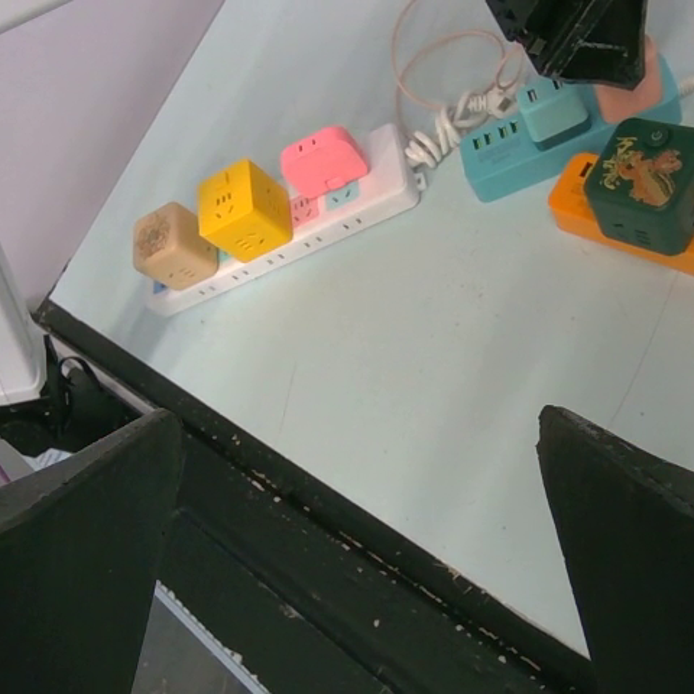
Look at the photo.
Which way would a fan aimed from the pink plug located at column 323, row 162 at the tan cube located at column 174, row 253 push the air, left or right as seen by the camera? Left
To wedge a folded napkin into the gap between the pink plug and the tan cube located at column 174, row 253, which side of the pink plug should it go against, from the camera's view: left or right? Left
